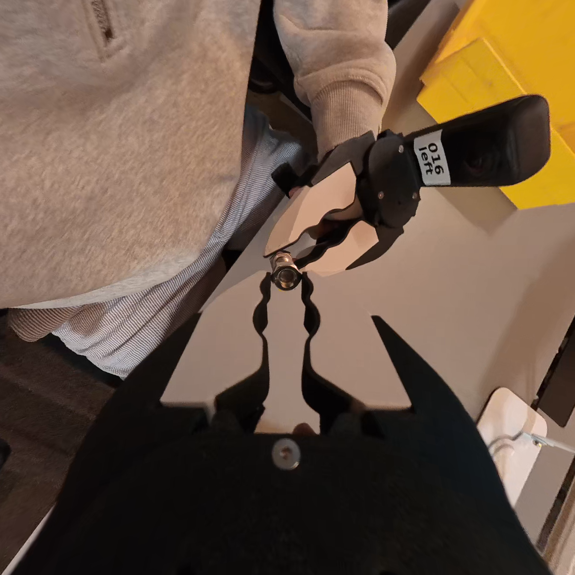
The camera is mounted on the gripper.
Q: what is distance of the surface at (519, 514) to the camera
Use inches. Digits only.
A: 17.4
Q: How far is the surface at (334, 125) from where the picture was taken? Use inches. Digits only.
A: 9.9
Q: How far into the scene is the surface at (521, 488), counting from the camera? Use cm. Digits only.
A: 43.5
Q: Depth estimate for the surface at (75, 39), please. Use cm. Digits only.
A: 12.7
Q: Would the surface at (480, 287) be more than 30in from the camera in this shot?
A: No.
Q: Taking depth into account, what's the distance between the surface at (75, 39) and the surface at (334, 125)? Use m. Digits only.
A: 0.208
